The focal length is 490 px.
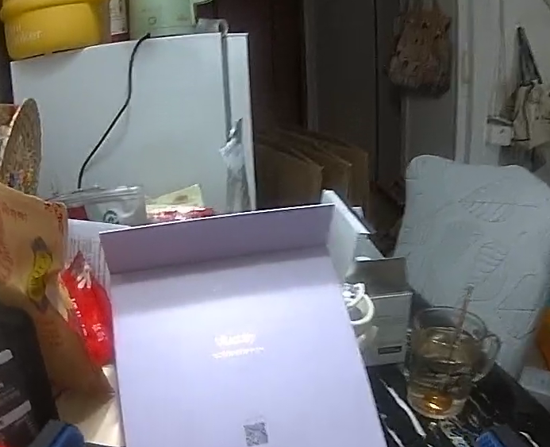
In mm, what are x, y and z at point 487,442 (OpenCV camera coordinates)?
(50, 49, 96)

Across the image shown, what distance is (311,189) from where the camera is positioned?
1.163 metres

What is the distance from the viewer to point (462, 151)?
1.980 metres

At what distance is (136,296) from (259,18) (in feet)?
12.072

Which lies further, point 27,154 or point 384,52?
point 384,52

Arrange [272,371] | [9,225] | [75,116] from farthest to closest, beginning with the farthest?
[75,116], [272,371], [9,225]

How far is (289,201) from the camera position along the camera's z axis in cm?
125.9

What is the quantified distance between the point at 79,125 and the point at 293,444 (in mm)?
810

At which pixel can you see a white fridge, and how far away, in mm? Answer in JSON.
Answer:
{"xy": [151, 115], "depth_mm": 984}

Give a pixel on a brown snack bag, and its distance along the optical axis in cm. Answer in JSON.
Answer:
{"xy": [16, 258], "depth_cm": 34.6}

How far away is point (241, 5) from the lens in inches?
143.06

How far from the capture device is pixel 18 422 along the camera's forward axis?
0.336 m

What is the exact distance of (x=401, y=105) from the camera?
269.1cm

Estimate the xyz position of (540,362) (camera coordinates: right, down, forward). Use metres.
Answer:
(0.914, 0.450, 1.440)

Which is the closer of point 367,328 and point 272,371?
point 272,371

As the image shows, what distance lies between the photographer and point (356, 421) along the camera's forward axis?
0.398 metres

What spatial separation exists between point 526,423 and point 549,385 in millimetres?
1192

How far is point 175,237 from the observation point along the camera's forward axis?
0.448 metres

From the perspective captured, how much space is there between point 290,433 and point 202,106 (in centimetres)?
77.7
